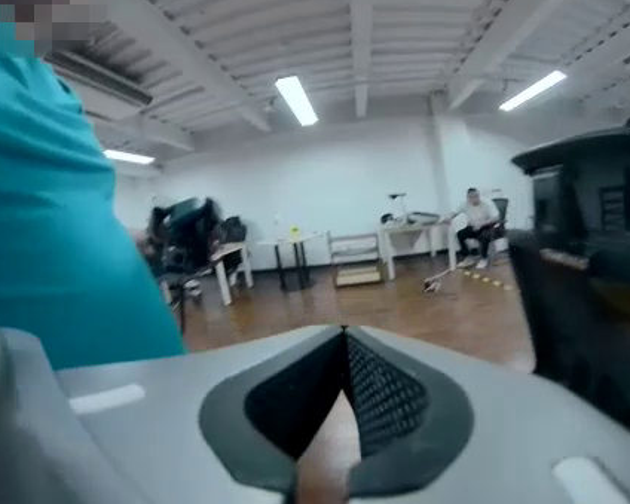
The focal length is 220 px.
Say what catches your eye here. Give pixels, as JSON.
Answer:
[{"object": "chair", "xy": [617, 238]}]

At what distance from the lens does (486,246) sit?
115.33 inches

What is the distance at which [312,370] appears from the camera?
0.091 m

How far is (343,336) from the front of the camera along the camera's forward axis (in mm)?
104

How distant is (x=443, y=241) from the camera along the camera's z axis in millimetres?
3765

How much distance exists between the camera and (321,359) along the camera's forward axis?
0.311 ft
